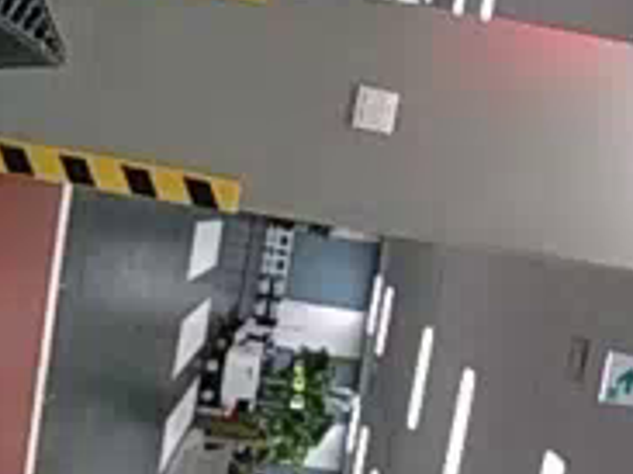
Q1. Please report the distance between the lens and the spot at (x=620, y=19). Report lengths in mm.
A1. 4530 mm

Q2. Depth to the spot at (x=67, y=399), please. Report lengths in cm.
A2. 376.1 cm

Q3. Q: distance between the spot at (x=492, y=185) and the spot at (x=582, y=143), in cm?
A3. 30.2 cm

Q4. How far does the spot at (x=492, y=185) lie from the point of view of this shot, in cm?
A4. 227.4 cm

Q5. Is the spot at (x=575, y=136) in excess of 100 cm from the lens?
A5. Yes

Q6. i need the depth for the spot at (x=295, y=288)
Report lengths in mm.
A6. 11467 mm

